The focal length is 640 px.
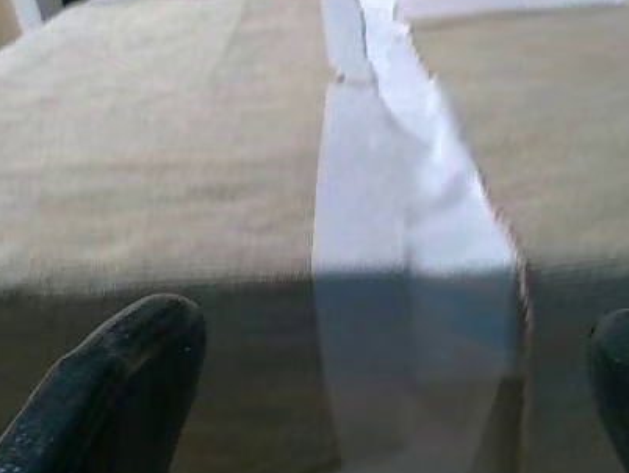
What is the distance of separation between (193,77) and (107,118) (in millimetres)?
49

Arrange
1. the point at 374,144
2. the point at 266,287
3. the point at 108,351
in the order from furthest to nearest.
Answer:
the point at 374,144 > the point at 266,287 > the point at 108,351

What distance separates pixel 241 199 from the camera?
176mm

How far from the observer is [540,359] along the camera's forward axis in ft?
0.496

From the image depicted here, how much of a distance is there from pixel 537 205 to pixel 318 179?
0.061m

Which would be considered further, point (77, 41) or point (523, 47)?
point (77, 41)

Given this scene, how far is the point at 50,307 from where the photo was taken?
0.152 m

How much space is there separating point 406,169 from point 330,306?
56 mm

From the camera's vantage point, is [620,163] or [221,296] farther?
[620,163]

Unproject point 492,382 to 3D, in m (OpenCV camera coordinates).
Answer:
(0.045, 0.037, 0.158)

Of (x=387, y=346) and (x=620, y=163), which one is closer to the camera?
(x=387, y=346)

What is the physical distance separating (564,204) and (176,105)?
0.493 feet

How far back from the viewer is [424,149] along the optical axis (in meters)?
0.196

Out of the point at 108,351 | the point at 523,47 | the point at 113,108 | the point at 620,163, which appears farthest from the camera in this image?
the point at 523,47

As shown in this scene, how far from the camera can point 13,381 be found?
16.3 cm

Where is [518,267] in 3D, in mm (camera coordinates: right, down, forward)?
(46, 7, 141)

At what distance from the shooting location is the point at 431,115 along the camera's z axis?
0.220m

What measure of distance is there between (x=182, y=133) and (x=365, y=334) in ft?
0.352

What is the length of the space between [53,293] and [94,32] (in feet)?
0.813

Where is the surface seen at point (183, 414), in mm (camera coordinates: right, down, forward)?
(-20, 27, 95)

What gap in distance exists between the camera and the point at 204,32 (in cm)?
34.3

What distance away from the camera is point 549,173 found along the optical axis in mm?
175

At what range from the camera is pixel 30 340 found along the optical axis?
157 millimetres
